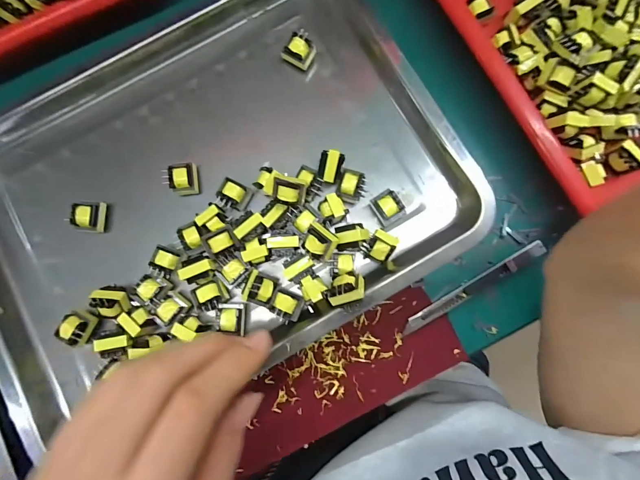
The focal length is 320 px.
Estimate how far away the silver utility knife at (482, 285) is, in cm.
25.4
